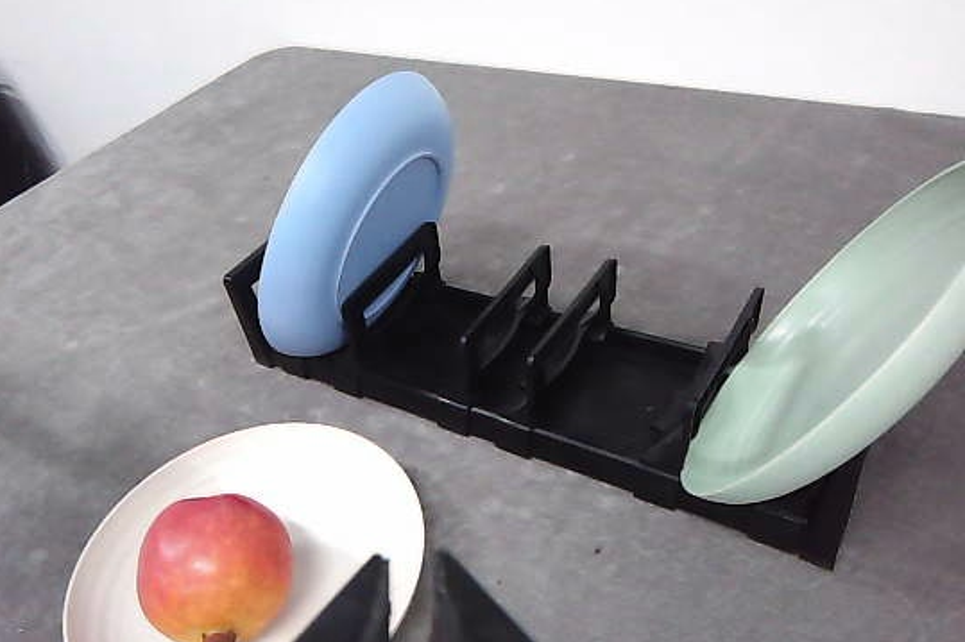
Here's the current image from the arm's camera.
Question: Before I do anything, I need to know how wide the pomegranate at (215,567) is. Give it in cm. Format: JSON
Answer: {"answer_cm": 7.9}

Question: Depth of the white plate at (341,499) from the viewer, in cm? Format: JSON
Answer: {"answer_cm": 48.3}

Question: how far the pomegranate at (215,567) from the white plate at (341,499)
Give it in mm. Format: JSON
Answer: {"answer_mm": 103}

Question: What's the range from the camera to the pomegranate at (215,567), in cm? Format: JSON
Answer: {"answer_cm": 39.7}

